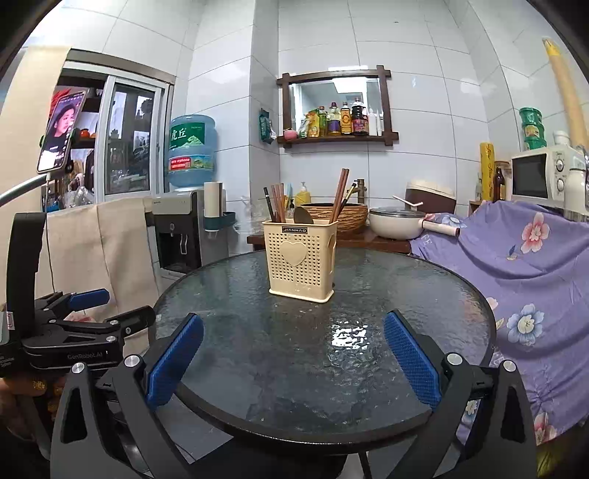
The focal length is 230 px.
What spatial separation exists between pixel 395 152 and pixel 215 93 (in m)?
1.160

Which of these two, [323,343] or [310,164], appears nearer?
[323,343]

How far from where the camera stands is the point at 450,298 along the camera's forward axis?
0.402 m

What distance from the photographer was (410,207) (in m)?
0.986

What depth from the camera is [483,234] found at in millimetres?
735

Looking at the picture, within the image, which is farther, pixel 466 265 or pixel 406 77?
pixel 406 77

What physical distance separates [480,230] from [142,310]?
118.2 centimetres

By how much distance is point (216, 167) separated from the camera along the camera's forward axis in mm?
1177

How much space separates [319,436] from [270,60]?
5.911 ft

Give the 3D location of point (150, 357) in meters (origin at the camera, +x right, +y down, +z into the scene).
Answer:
(-0.061, 0.046, 0.073)

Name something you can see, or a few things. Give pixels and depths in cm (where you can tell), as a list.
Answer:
- water dispenser (183, 228)
- blue jug (191, 151): 96.6 cm
- round glass table (257, 368)
- window (124, 144)
- purple floral cloth (515, 276)
- cream utensil holder (301, 264): 43.6 cm

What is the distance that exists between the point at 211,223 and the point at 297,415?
0.958 metres

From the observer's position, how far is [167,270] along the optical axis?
109.6 centimetres

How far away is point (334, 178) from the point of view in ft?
4.533

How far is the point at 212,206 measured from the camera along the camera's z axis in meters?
0.994

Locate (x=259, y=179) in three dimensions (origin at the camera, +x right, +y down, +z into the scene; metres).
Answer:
(-0.198, -0.388, 1.232)

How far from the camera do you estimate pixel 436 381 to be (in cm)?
6.1
